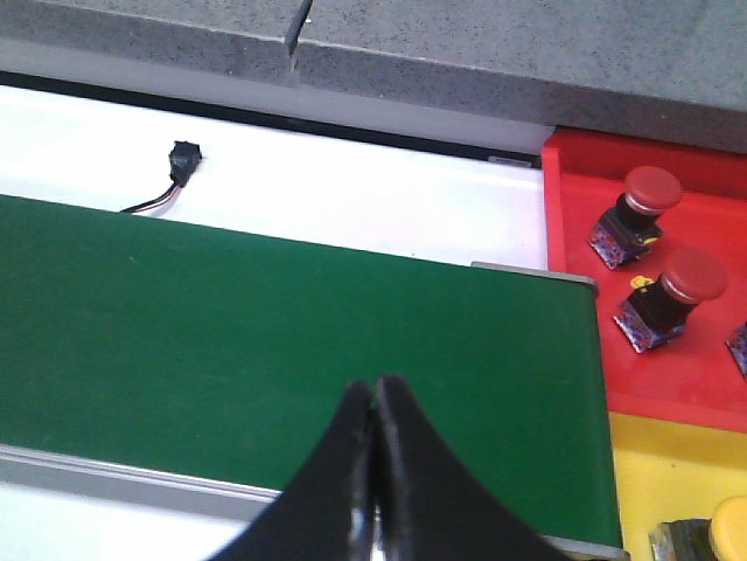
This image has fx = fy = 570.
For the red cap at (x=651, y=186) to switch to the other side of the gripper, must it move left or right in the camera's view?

left

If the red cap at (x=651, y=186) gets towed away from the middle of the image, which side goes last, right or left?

left

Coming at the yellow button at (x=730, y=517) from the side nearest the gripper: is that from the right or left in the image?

left

